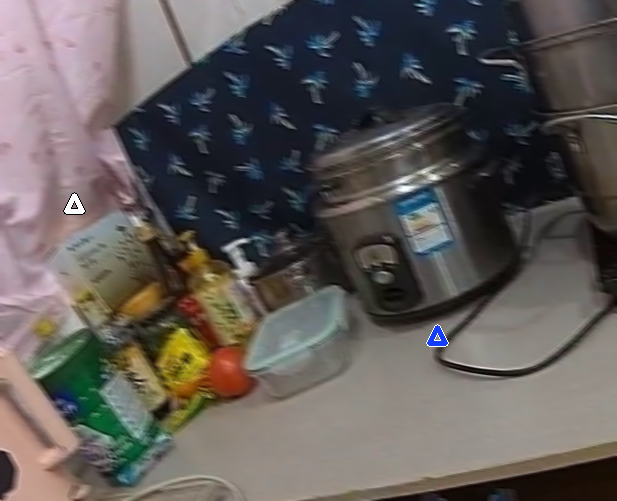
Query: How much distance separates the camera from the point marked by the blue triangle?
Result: roughly 0.723 m
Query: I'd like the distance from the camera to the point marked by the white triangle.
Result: roughly 1.100 m
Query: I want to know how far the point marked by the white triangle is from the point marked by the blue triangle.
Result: roughly 0.769 m
